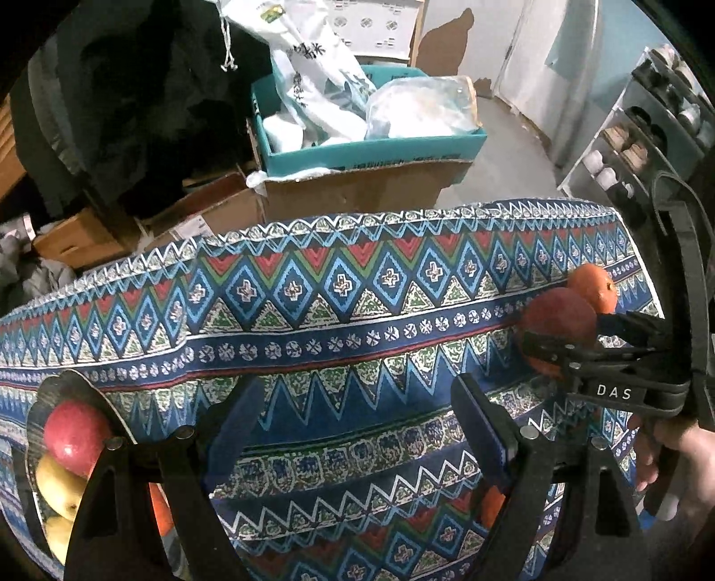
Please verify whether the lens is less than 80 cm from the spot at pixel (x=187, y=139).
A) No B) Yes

B

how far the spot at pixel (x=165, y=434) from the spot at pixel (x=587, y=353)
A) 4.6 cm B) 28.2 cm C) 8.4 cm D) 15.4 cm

B

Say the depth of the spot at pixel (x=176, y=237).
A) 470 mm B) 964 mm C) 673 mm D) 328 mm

A

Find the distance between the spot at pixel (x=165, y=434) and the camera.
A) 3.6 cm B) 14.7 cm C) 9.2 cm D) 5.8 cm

B

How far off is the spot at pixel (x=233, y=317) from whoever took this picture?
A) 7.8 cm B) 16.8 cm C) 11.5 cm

B

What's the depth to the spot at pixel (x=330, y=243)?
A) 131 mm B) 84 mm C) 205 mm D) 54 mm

C

